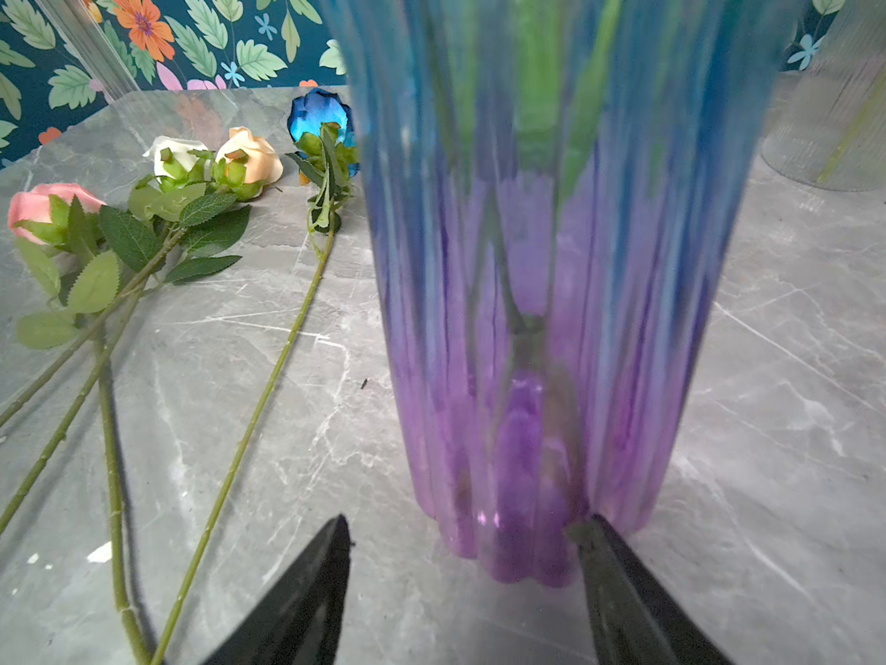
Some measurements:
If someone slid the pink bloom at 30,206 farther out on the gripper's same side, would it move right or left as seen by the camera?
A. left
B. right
A
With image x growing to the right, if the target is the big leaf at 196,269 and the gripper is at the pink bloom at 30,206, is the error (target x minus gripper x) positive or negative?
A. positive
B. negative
A
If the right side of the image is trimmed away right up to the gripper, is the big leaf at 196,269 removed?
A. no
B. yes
A
